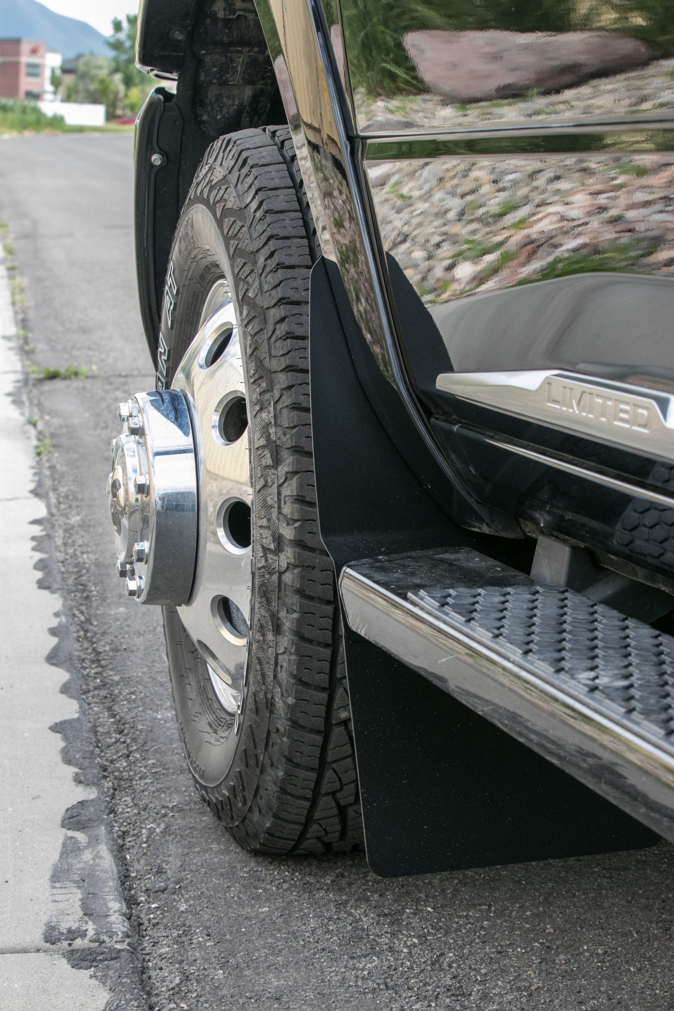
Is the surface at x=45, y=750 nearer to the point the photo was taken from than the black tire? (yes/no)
no
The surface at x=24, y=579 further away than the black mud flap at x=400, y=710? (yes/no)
yes
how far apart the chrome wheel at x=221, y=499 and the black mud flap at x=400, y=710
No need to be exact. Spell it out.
one foot
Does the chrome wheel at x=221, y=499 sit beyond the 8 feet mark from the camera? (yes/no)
no
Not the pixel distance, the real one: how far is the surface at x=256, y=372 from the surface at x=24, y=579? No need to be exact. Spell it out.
three feet
